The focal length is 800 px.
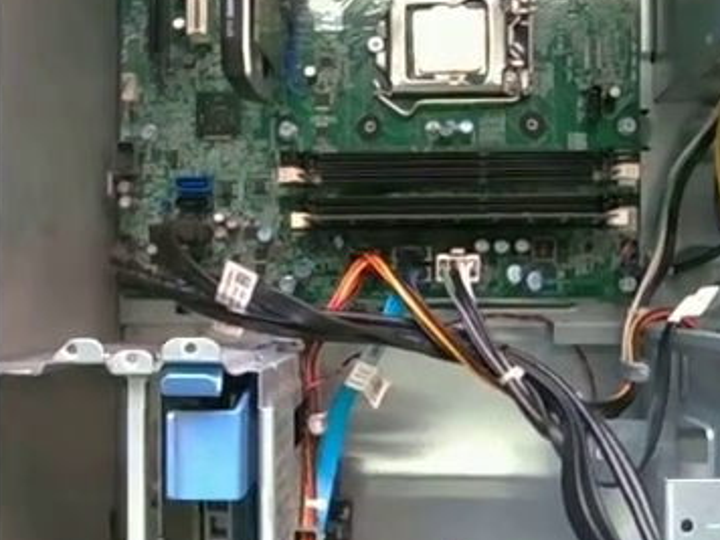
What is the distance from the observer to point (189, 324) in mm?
393

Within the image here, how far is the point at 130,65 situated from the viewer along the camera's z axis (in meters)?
0.386

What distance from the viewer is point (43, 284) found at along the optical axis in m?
0.311

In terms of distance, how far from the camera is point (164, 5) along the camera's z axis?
14.88 inches

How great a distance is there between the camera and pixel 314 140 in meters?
0.378

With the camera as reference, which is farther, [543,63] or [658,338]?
[543,63]

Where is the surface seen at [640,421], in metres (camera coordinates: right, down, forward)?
(0.114, 0.062, 0.321)

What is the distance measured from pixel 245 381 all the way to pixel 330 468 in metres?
0.096

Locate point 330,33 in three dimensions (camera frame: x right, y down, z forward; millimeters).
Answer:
(-14, -111, 380)

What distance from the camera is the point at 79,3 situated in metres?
0.348

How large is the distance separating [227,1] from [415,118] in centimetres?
10.5

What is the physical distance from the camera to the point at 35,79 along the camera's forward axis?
0.308m

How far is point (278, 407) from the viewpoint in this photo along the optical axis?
0.867 feet

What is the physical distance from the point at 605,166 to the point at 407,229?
9.2 cm

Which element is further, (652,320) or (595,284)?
(595,284)

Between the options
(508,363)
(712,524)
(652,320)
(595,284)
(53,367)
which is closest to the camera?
(712,524)

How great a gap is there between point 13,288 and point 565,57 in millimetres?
256

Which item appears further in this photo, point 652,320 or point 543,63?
point 543,63

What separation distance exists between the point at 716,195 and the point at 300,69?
19.6cm

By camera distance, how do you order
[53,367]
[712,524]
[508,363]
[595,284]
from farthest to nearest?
[595,284] → [508,363] → [53,367] → [712,524]

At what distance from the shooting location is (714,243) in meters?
0.370

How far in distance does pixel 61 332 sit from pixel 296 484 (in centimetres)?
11.3

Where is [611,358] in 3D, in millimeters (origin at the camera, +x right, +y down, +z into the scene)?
(119, 42, 374)
